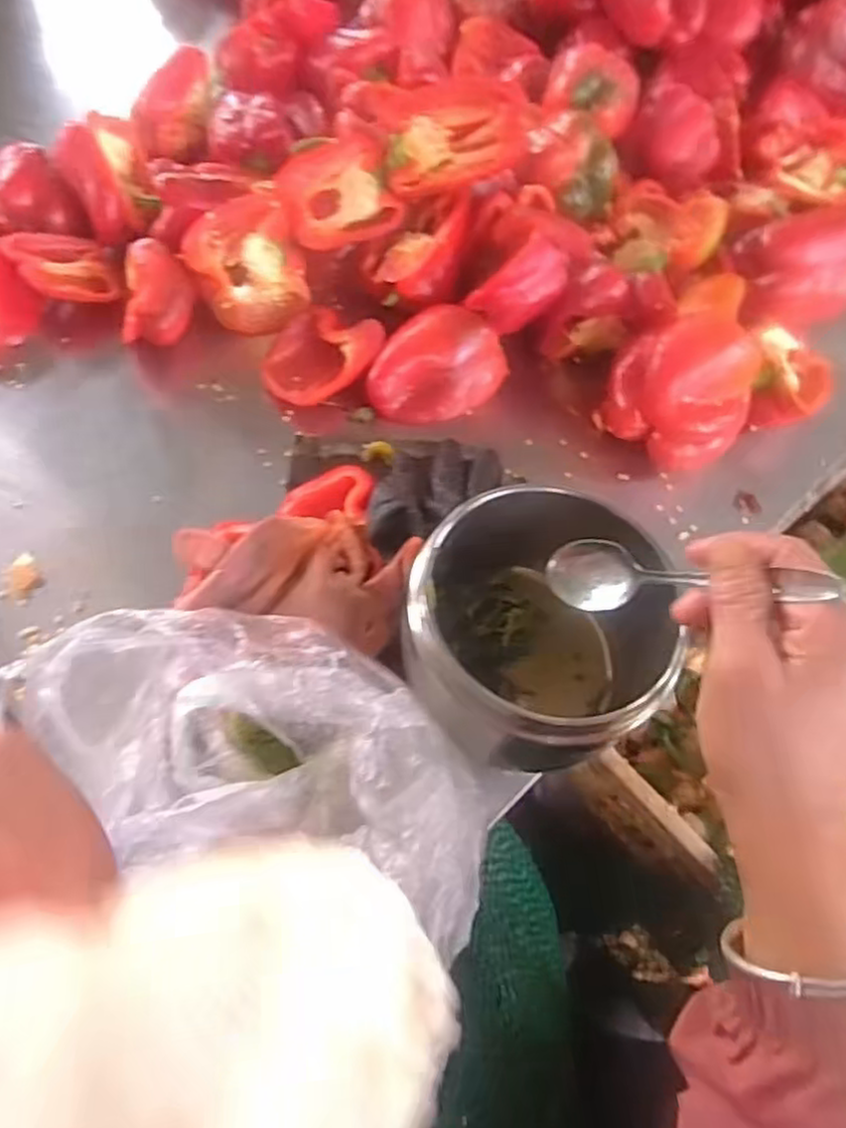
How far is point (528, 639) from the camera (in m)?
0.377
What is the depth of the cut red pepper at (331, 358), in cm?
61.1
